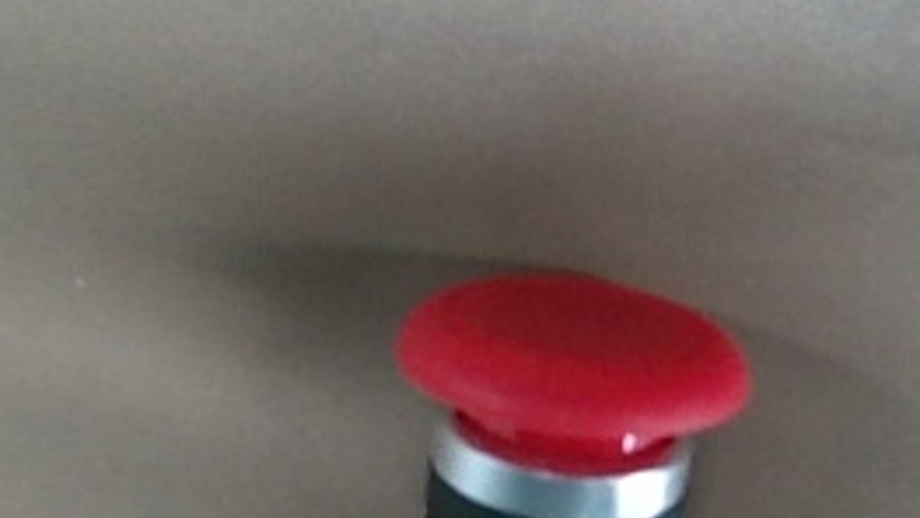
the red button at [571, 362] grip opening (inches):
1.5
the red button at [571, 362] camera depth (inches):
5.6
